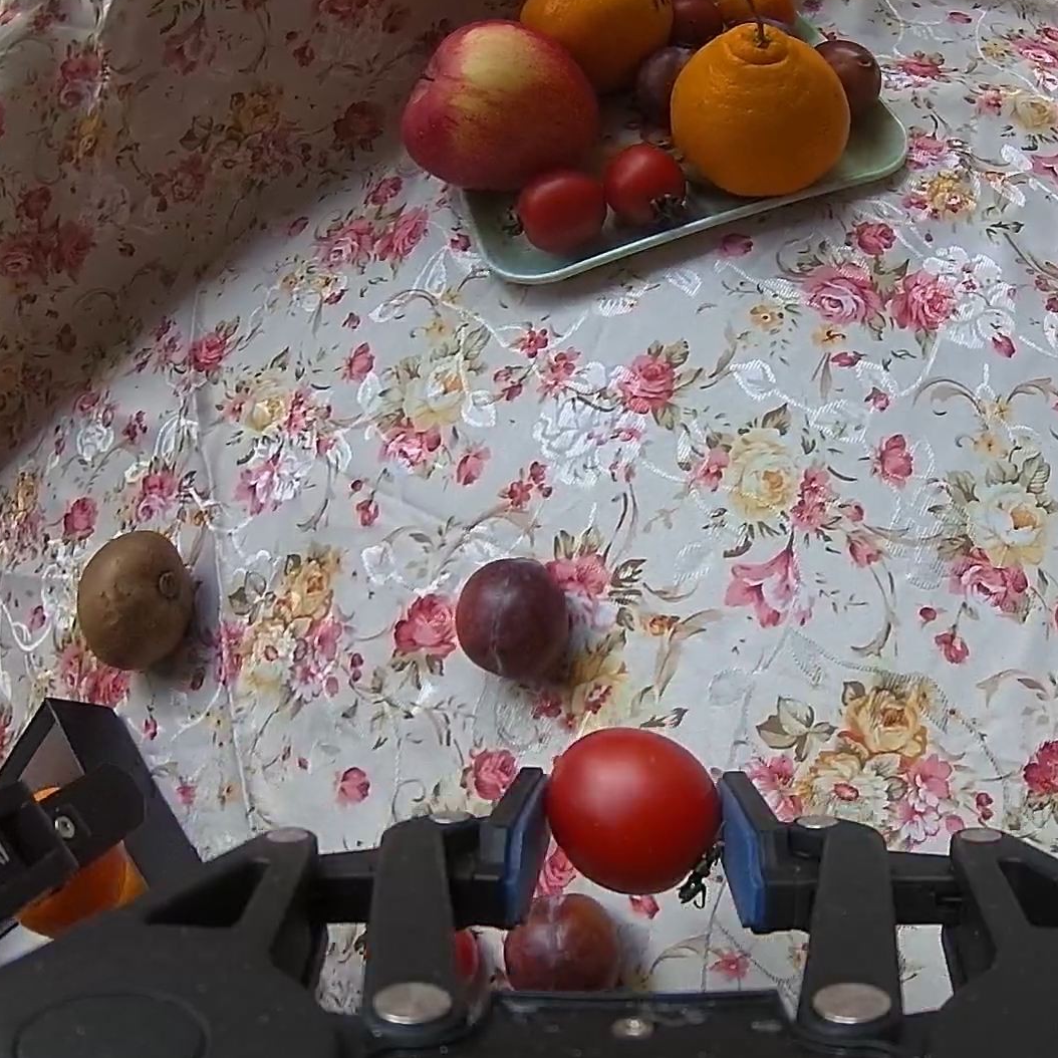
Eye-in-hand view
Find the distance between the red tomato seen at (629, 805) and the camera. (Unit: centimeters) -> about 11.4 cm
the red tomato seen at (629, 805), width
(Unit: centimeters) -> about 2.8 cm
Find the distance between the kiwi seen at (134, 605) and the camera. (Unit: centimeters) -> about 22.7 cm
How far does the camera sit from the floral cloth seen at (993, 488)? (Unit: centimeters) -> about 22.7 cm
